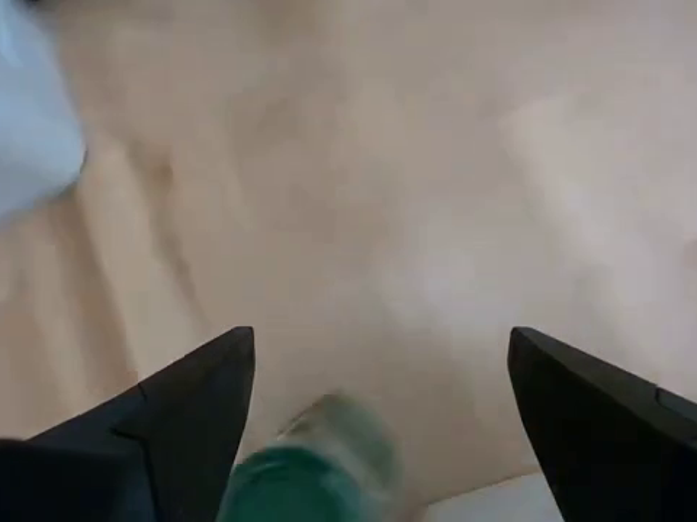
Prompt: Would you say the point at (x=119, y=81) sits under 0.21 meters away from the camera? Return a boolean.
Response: false

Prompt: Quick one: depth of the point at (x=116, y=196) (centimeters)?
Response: about 26.9 centimeters

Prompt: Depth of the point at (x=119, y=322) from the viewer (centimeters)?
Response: about 25.6 centimeters

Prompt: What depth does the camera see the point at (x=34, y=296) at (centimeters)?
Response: about 26.6 centimeters

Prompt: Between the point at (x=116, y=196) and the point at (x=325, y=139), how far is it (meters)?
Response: about 0.126 meters

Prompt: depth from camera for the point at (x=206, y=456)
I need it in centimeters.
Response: about 7.7 centimeters

